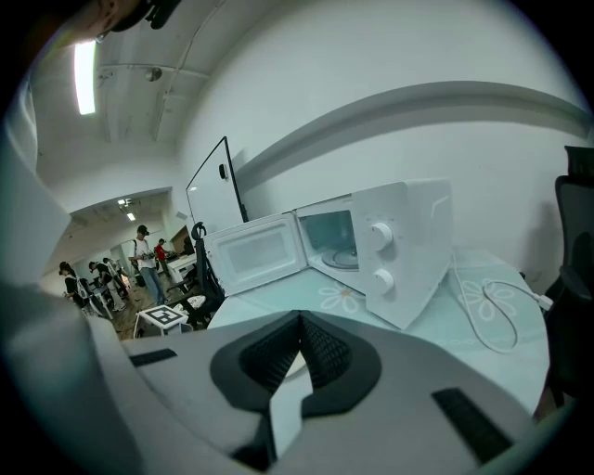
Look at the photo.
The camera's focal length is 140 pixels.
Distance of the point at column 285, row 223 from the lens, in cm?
around 53.1 cm

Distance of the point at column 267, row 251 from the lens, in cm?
around 53.6 cm

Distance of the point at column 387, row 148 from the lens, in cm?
around 61.5 cm

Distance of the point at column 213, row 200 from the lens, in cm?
around 118.2 cm

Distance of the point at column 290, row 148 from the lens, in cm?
around 94.6 cm

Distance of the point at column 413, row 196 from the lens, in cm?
around 14.3 cm

